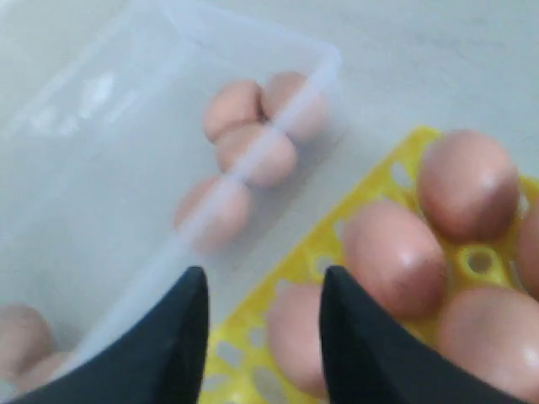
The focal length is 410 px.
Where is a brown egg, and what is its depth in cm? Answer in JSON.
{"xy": [468, 176], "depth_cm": 17.5}
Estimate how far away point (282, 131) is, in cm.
25.2
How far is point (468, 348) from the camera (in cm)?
14.3
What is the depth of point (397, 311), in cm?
17.7
